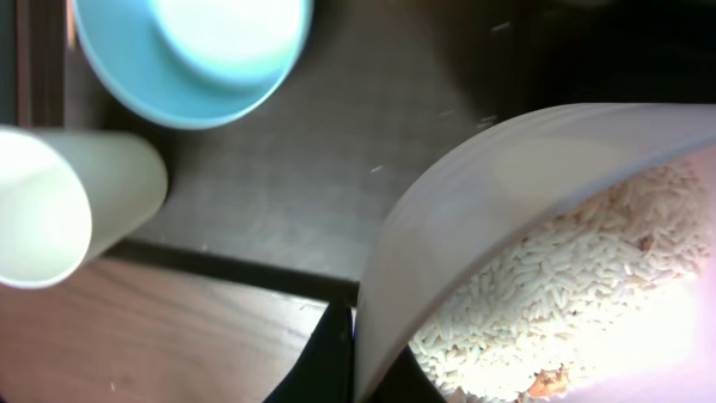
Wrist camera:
[request] Along the direction of approach, how far does the blue bowl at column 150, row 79 lie ahead of the tips?
[reply] About 151 mm.
[request] If I want the fingers aimed exactly at the blue bowl, how do I shift them without going forward?
[reply] Left: 116 mm, up: 35 mm.
